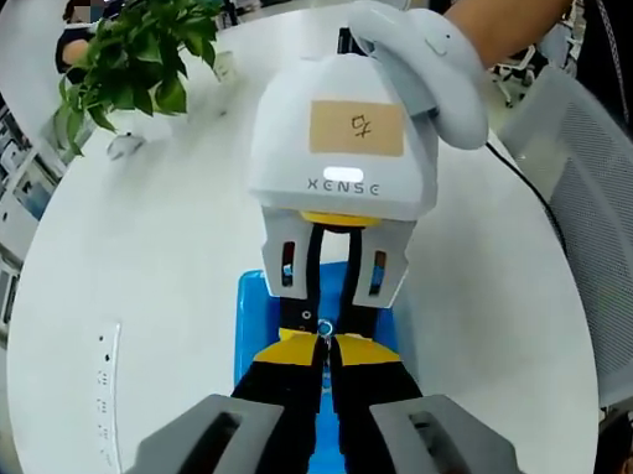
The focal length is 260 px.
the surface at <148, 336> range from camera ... 0.251 meters
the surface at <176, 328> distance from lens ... 0.253 meters
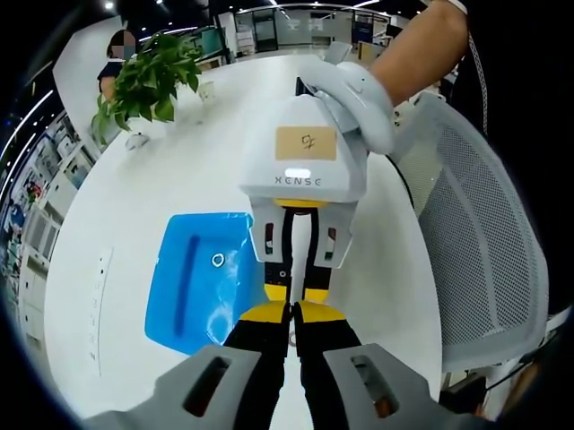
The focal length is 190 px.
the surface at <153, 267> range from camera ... 0.237 meters
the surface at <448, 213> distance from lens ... 0.232 meters
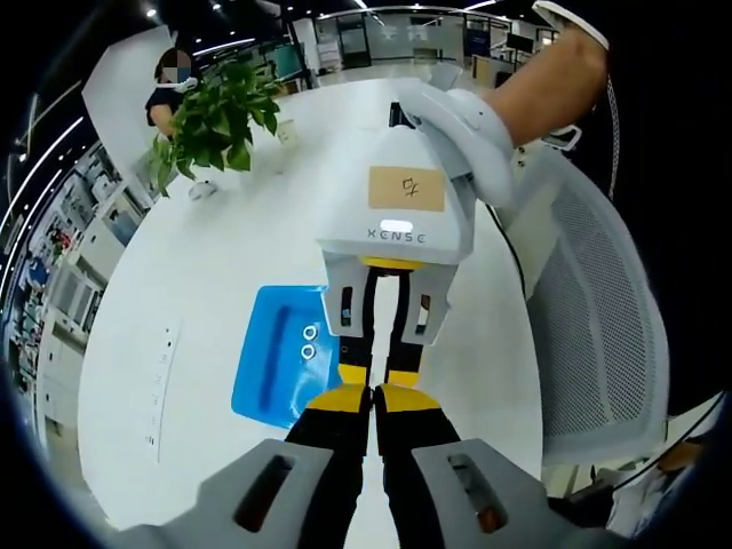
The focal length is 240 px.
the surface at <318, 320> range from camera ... 0.315 meters
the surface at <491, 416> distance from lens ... 0.218 meters
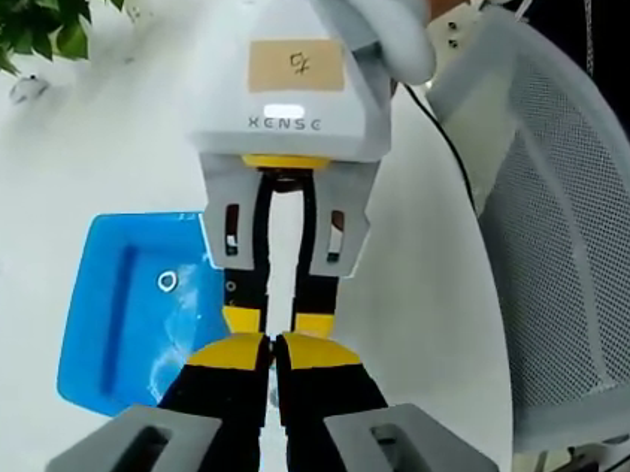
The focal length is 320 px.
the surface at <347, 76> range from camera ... 0.075 meters
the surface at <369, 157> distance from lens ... 0.095 meters
